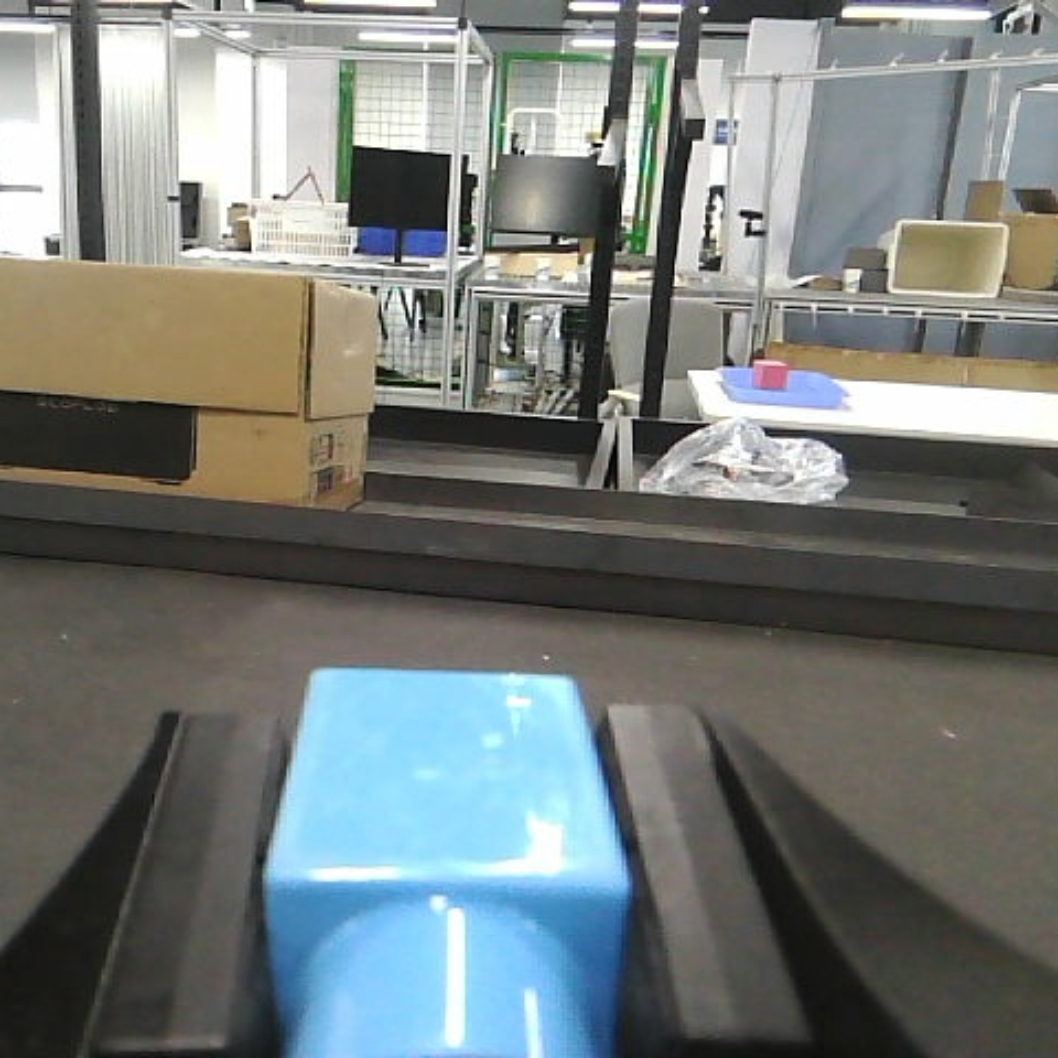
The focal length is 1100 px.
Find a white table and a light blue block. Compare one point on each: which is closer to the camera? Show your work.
White table: at (924, 411), depth ≈ 208.5 cm
Light blue block: at (450, 772), depth ≈ 9.9 cm
Comparison: 9.9 < 208.5
Closer to the camera: light blue block
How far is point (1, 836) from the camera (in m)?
0.631
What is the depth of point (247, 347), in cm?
101.0
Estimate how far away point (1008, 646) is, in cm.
92.8
